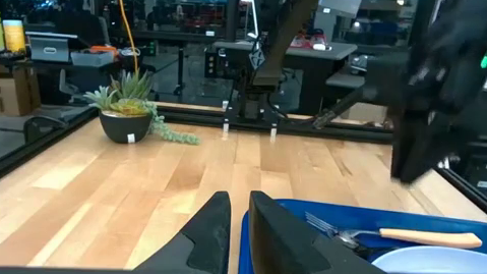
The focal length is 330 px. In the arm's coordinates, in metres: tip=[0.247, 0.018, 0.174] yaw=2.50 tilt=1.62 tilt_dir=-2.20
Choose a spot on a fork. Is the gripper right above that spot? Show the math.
Fork: at (463, 240)
Where the gripper would land: below the picture
Offset right in the picture ≈ 0.307 m
Offset up in the picture ≈ 0.243 m
Picture right, in the arm's axes = (cos(yaw), sin(yaw)) = (cos(2.50), sin(2.50)) = (-0.801, 0.598)
Picture up, in the arm's axes = (-sin(yaw), cos(yaw)) = (-0.598, -0.801)
Move = offset right × picture right + offset up × picture up = 0.307 × (-0.801, 0.598) + 0.243 × (-0.598, -0.801) = (-0.391, -0.011) m
New position = tip + move = (0.247, 0.018) + (-0.391, -0.011) = (-0.144, 0.007) m
Distance to move = √((-0.391)² + (-0.011)²) = 0.391 m
Lined up (within 0.02 m)? 0.391 ≥ 0.02, so no
